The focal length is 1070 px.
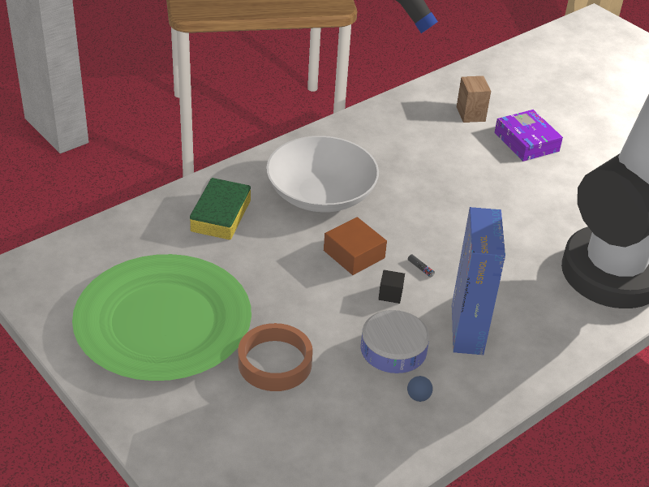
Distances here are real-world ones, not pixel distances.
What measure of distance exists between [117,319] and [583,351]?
0.605 m

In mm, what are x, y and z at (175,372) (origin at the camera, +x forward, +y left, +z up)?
(1312, 182, -157)

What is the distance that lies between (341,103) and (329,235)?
1218 millimetres

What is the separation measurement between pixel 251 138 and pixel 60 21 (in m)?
0.595

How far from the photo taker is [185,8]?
2.478 m

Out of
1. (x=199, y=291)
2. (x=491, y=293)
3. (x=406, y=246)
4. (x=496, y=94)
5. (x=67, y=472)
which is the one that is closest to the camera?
(x=491, y=293)

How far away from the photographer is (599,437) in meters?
2.183

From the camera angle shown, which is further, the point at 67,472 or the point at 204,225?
the point at 67,472

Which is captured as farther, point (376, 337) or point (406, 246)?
point (406, 246)

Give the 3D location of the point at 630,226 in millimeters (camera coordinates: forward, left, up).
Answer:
(1363, -389, 22)

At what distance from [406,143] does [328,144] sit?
14.3 cm

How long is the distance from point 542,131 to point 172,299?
669 millimetres

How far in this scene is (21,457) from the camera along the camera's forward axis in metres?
2.074

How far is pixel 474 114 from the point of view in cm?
175.8

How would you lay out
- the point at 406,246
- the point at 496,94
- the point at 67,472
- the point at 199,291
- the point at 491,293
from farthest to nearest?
the point at 67,472 > the point at 496,94 > the point at 406,246 > the point at 199,291 > the point at 491,293

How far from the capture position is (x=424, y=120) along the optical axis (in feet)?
5.789

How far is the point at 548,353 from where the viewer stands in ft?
4.546

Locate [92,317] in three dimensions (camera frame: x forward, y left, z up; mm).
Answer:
(1376, 298, -95)

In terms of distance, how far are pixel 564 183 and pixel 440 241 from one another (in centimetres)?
25.2

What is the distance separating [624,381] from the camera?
7.550ft

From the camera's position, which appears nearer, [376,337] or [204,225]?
[376,337]

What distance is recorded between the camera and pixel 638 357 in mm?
2357

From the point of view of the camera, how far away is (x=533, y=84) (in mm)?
1865
